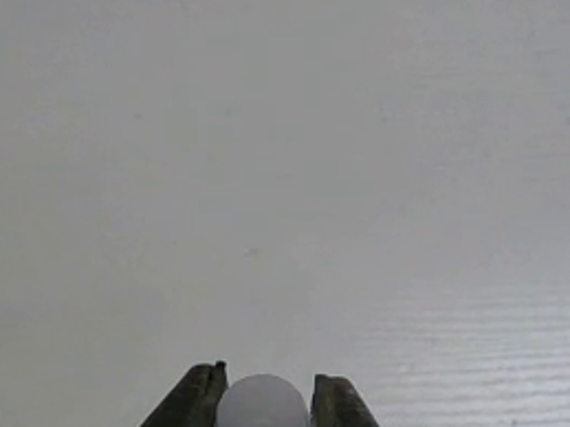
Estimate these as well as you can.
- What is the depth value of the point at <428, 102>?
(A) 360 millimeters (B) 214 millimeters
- (A)
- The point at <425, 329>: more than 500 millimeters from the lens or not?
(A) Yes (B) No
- (B)
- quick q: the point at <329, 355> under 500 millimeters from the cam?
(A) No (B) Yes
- (B)
